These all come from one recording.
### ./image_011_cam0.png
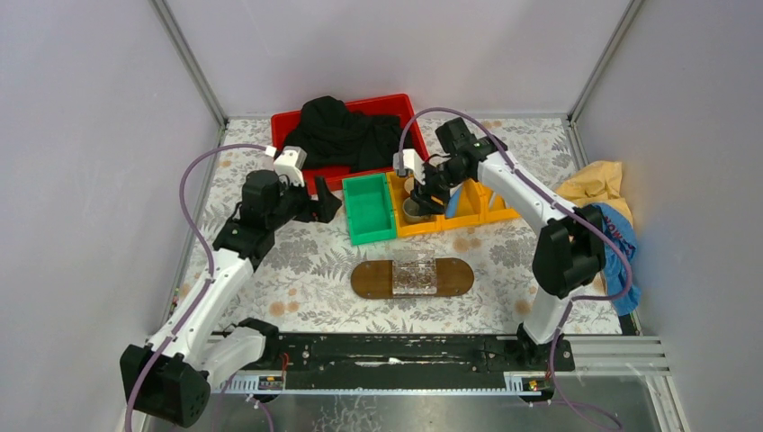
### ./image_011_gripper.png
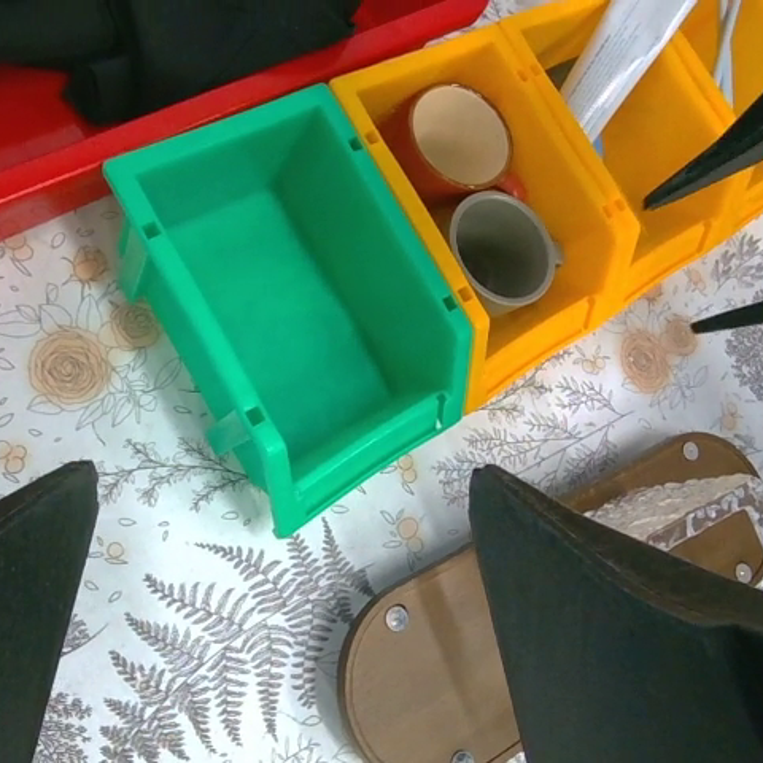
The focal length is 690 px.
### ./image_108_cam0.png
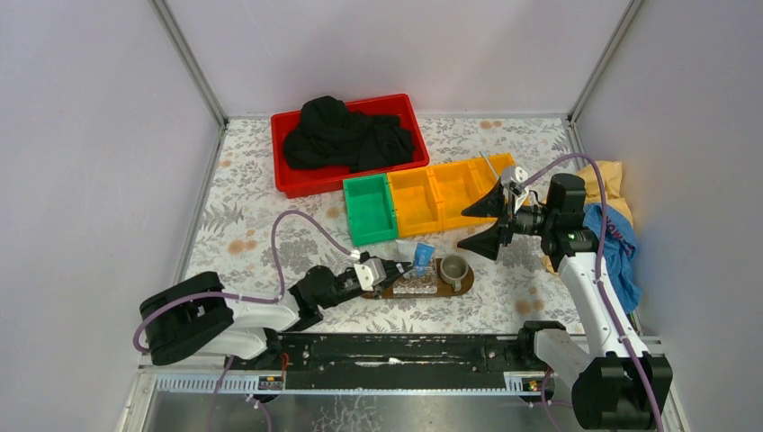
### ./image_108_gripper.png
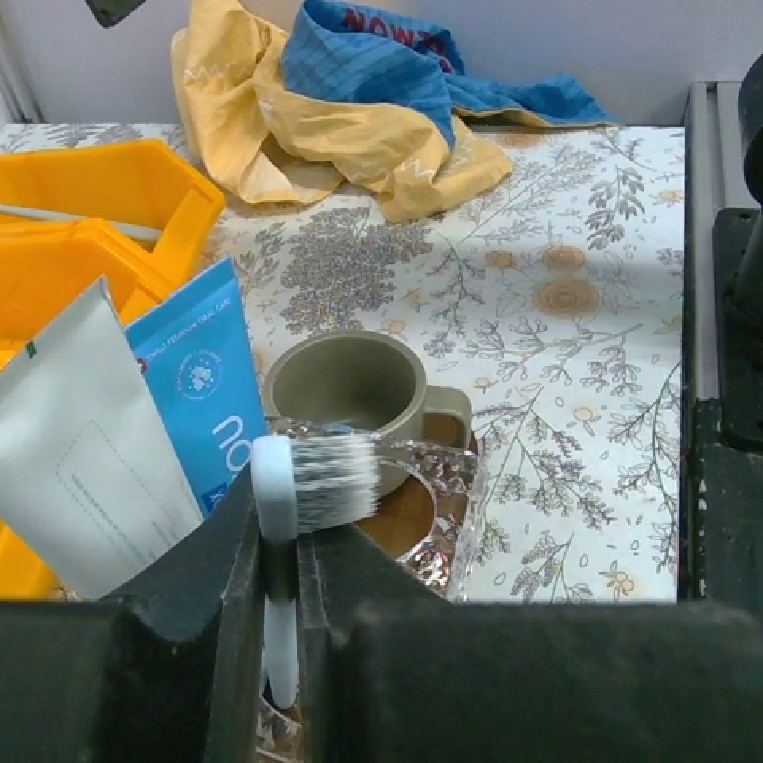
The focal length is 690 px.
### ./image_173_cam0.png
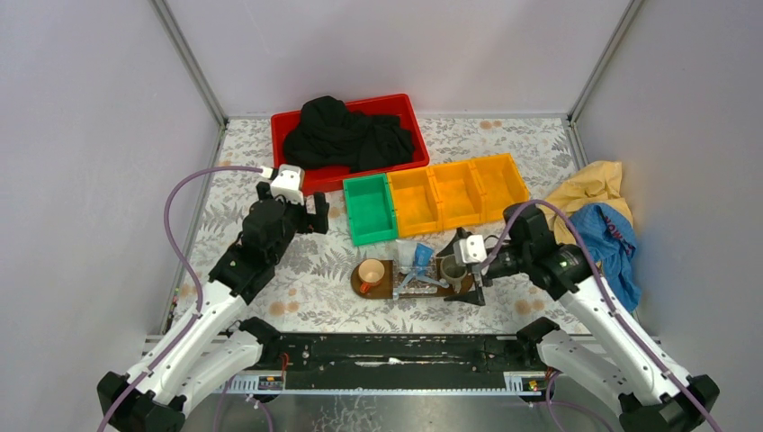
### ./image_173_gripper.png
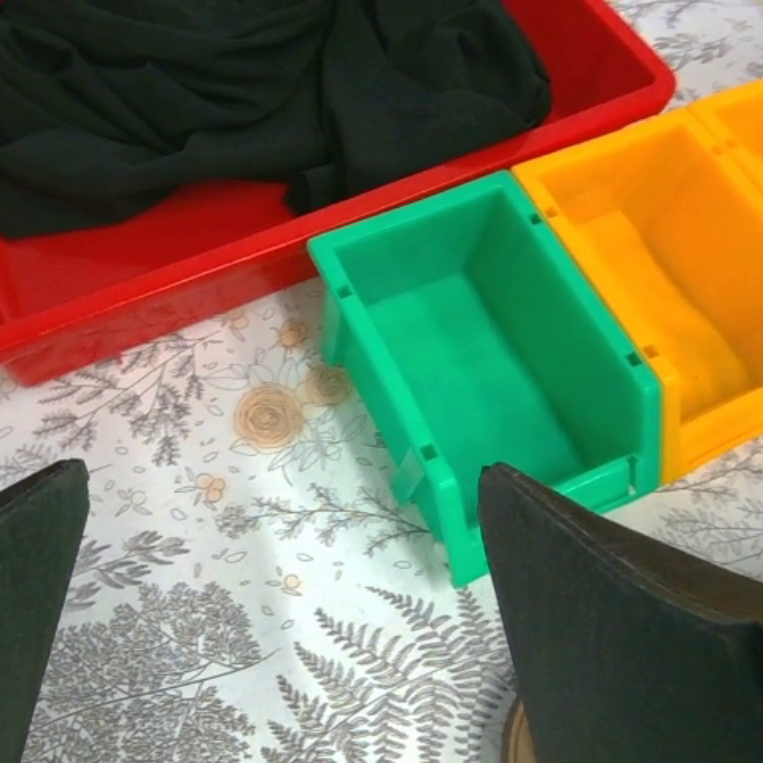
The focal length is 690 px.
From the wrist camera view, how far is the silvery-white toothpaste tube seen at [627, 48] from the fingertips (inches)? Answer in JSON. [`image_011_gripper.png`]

{"value_in": 15.7}

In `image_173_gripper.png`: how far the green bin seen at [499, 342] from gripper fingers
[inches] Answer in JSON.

{"value_in": 11.5}

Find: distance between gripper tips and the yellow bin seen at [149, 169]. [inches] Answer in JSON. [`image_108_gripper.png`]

{"value_in": 16.0}

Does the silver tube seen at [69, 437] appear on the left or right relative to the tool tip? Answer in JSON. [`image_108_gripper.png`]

{"value": "left"}

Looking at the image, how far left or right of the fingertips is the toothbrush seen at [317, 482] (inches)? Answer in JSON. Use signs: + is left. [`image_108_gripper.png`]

{"left_in": -0.2}

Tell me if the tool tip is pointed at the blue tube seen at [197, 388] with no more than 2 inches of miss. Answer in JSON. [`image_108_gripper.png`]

{"value": true}

